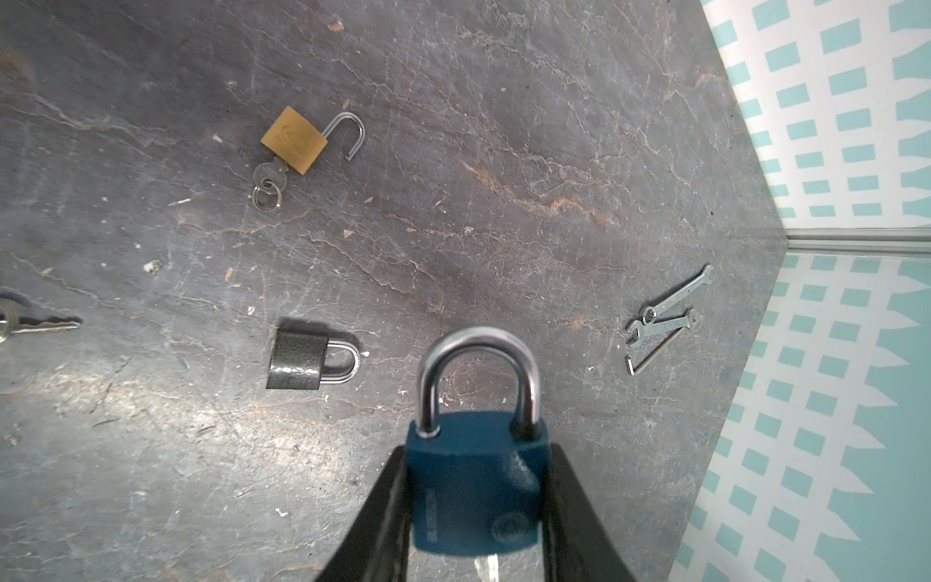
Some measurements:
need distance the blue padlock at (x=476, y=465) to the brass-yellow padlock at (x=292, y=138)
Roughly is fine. 180 mm
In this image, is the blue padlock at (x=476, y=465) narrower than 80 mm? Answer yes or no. yes
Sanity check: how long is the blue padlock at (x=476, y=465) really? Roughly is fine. 57 mm
